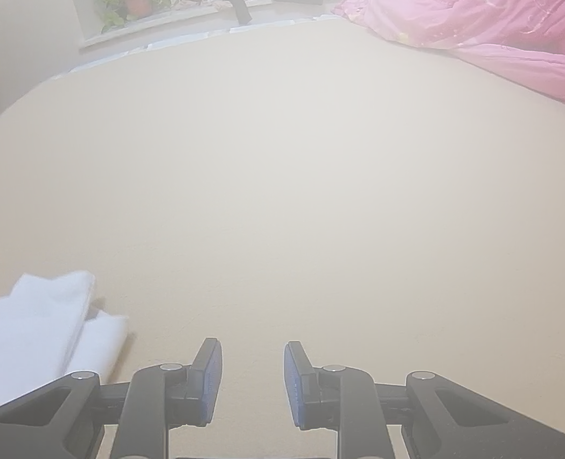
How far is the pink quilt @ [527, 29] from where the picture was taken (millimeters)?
688 mm
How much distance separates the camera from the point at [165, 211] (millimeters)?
430 mm
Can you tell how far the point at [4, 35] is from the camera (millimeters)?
1605 mm
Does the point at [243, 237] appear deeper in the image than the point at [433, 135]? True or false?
false
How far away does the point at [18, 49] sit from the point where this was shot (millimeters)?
1680 mm
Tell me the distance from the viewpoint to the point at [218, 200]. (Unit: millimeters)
437 mm
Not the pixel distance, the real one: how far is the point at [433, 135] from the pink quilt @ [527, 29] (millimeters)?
483 mm
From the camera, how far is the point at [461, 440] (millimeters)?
62 mm
